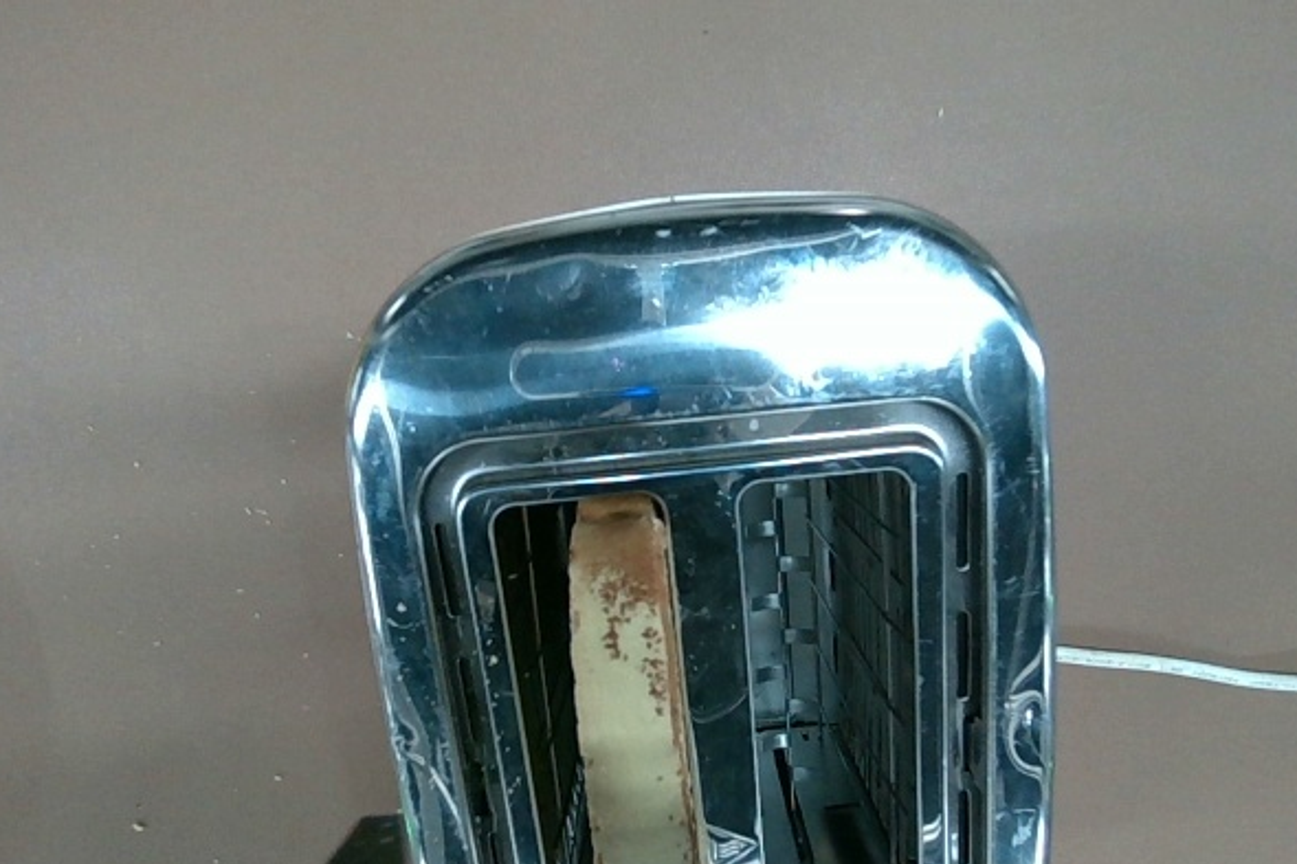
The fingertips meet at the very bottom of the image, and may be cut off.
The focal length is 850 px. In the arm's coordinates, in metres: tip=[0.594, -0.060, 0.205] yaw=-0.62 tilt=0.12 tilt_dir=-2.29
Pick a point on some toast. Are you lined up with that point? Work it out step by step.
Toast: at (629, 748)
Spot straight below the gripper: (613, 813)
Offset right in the image ≈ 0.004 m
Offset up in the image ≈ 0.015 m
Image right, in the arm's axes = (cos(yaw), sin(yaw)) = (cos(-0.62), sin(-0.62)) = (0.814, -0.581)
Image up, in the arm's axes = (-sin(yaw), cos(yaw)) = (0.581, 0.814)
Move = offset right · image right + offset up · image up = 0.004 · (0.814, -0.581) + 0.015 · (0.581, 0.814) = (0.012, 0.010) m
New position = tip + move = (0.594, -0.060) + (0.012, 0.010) = (0.606, -0.050) m
Length of the move = √(0.012² + 0.010²) = 0.016 m
Lined up (within 0.02 m)? 0.016 < 0.02, so yes
